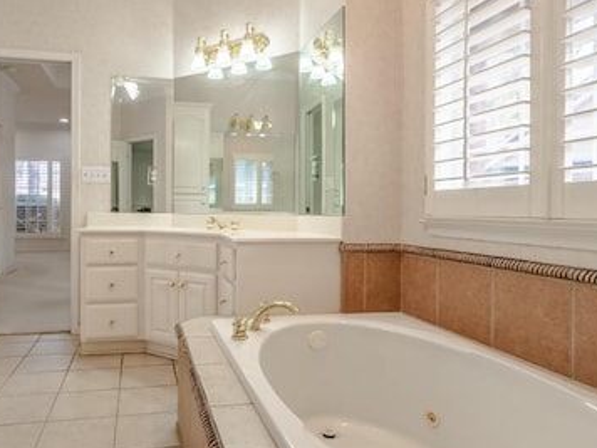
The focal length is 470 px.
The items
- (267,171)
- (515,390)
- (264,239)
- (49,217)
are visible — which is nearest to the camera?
(515,390)

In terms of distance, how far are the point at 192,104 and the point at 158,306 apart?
1.46m

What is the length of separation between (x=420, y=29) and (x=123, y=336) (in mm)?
2336

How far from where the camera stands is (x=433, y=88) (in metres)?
2.06

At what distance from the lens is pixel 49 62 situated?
3173 mm

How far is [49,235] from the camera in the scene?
7.87 m

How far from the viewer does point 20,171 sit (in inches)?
303

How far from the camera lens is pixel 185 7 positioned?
11.1 feet

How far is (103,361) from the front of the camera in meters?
2.68

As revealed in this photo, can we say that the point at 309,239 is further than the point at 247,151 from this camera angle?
No

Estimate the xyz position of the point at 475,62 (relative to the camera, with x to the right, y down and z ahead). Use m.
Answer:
(0.60, -0.57, 1.80)

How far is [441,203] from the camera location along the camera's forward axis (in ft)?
6.57

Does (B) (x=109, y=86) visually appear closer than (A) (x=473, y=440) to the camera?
No

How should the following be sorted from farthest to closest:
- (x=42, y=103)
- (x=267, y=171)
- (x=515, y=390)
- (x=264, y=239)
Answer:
(x=42, y=103), (x=267, y=171), (x=264, y=239), (x=515, y=390)

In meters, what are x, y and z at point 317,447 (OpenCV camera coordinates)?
(0.03, 0.42, 0.89)

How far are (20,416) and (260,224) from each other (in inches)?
70.4

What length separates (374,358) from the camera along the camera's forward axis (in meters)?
1.81

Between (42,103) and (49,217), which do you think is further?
(49,217)

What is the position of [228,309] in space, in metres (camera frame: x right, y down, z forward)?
(-0.37, 0.44, 2.37)

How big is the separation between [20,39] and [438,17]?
2.78 metres

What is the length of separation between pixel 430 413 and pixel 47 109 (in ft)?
23.2

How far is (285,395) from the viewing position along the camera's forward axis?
5.54 ft

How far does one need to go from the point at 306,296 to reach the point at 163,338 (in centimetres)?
102
